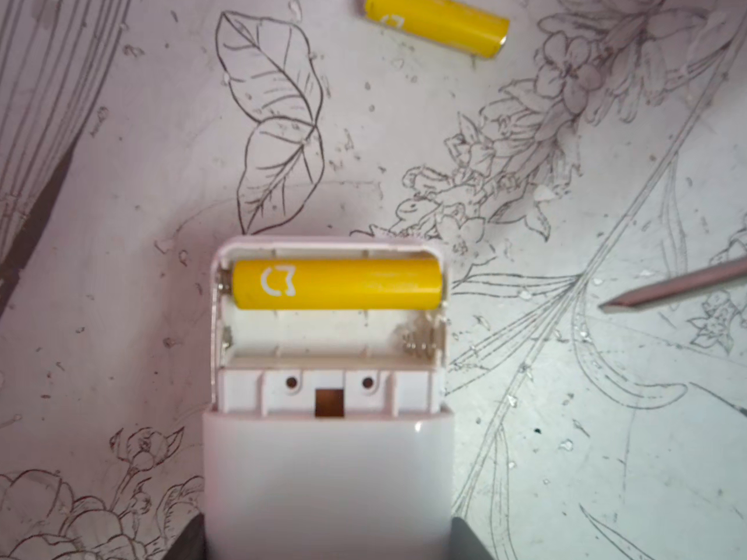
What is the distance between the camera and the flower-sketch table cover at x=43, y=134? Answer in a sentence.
From the lens, the flower-sketch table cover at x=43, y=134 is about 0.126 m away.

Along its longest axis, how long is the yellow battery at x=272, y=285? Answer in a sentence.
The true length of the yellow battery at x=272, y=285, not its pixel size, is 0.043 m.

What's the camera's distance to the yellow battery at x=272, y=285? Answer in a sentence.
The depth of the yellow battery at x=272, y=285 is 0.080 m.

